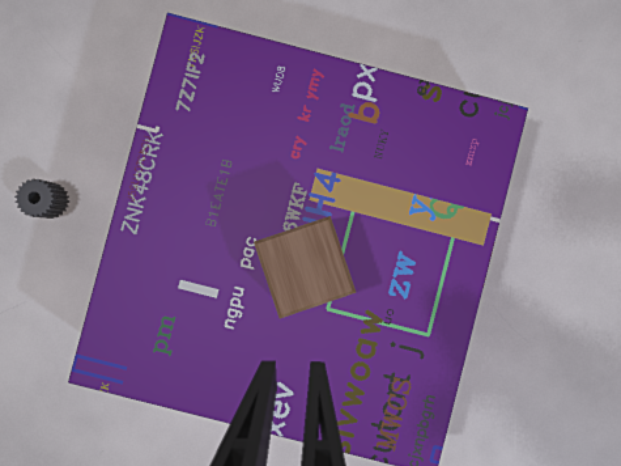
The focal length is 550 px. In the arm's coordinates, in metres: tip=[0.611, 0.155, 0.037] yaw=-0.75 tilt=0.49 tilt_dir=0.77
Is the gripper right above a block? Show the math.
Block: pixel (305, 267)
Where the gripper would land: (310, 308)
Offset right in the image ≈ -0.001 m
Offset up in the image ≈ 0.021 m
Image right, in the arm's axes = (cos(yaw), sin(yaw)) = (cos(-0.75), sin(-0.75)) = (0.732, -0.682)
Image up, in the arm's axes = (-sin(yaw), cos(yaw)) = (0.682, 0.732)
Move = offset right · image right + offset up · image up = -0.001 · (0.732, -0.682) + 0.021 · (0.682, 0.732) = (0.014, 0.016) m
Goal = tip + move = (0.611, 0.155) + (0.014, 0.016) = (0.625, 0.171) m
Distance to move = √(0.014² + 0.016²) = 0.021 m
Lined up (within 0.02 m)? 0.021 ≥ 0.02, so no
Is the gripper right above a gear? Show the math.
Gear: pixel (42, 199)
Where the gripper would land: (310, 308)
Offset right in the image ≈ -0.144 m
Offset up in the image ≈ 0.052 m
Image right, in the arm's axes = (cos(yaw), sin(yaw)) = (cos(-0.75), sin(-0.75)) = (0.732, -0.682)
Image up, in the arm's axes = (-sin(yaw), cos(yaw)) = (0.682, 0.732)
Move = offset right · image right + offset up · image up = -0.144 · (0.732, -0.682) + 0.052 · (0.682, 0.732) = (-0.070, 0.136) m
Goal = tip + move = (0.611, 0.155) + (-0.070, 0.136) = (0.541, 0.291) m
Distance to move = √((-0.070)² + 0.136²) = 0.153 m
Lined up (within 0.02 m)? 0.153 ≥ 0.02, so no
